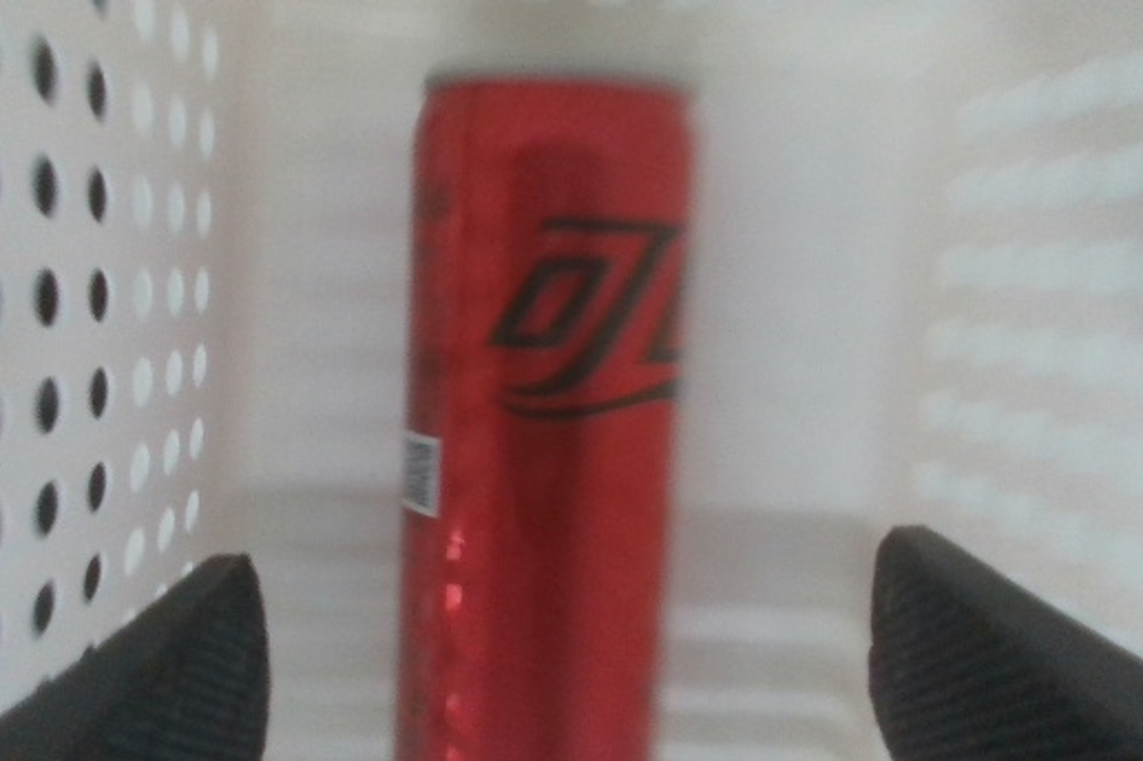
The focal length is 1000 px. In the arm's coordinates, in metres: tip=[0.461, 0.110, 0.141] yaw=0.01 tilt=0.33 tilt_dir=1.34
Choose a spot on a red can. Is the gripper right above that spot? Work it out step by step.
Red can: pixel (544, 408)
Where the gripper would land: (540, 522)
Offset right in the picture ≈ 0.002 m
Offset up in the picture ≈ 0.021 m
Picture right, in the arm's axes = (cos(yaw), sin(yaw)) = (cos(0.01), sin(0.01)) = (1.000, 0.010)
Picture up, in the arm's axes = (-sin(yaw), cos(yaw)) = (-0.010, 1.000)
Move = offset right · picture right + offset up · picture up = 0.002 · (1.000, 0.010) + 0.021 · (-0.010, 1.000) = (0.002, 0.021) m
Target = tip + move = (0.461, 0.110) + (0.002, 0.021) = (0.463, 0.131) m
Distance to move = √(0.002² + 0.021²) = 0.021 m
Lined up (within 0.02 m)? 0.021 ≥ 0.02, so no
